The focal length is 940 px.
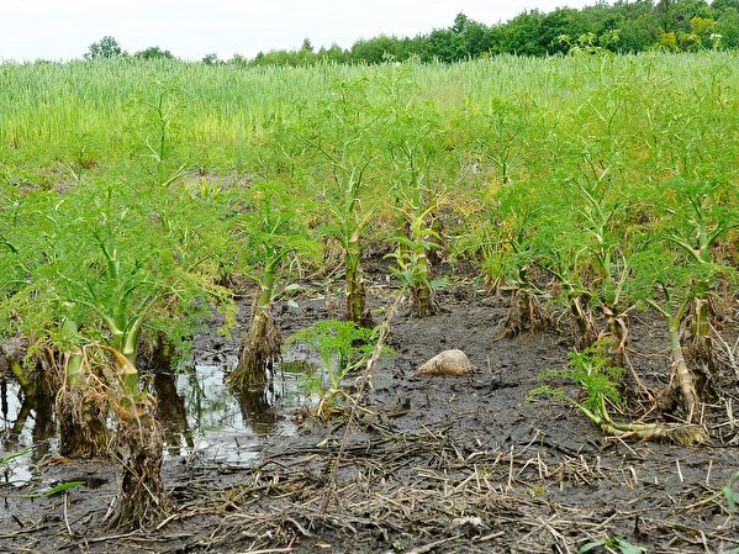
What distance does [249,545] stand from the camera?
4.13 meters

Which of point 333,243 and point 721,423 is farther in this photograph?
point 333,243

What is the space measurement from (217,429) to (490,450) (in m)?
1.91

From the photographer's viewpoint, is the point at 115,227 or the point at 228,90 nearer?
the point at 115,227

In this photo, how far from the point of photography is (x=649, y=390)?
5.74 m

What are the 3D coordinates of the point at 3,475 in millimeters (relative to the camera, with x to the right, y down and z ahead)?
(-2192, 1189, 5480)

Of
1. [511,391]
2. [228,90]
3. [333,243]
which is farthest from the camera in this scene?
[228,90]

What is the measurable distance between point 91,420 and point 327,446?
147cm

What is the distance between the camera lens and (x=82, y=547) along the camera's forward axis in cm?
430

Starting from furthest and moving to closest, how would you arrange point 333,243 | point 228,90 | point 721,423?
1. point 228,90
2. point 333,243
3. point 721,423

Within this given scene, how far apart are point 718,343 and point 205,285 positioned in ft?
12.4

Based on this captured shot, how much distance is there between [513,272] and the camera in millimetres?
6990

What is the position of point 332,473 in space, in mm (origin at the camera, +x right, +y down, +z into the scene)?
(-184, 974, 4631)

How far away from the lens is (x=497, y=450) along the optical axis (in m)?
5.35

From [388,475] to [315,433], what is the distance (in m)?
1.04

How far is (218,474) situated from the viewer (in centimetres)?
529

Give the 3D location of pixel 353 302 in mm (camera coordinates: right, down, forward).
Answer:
(-138, 220, 7951)

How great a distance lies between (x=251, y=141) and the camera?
1093 cm

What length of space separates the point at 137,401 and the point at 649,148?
13.1 ft

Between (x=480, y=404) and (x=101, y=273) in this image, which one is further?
(x=480, y=404)

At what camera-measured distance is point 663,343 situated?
24.0 feet

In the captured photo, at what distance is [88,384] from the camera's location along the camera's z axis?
15.0ft

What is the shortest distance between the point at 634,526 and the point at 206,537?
76.8 inches
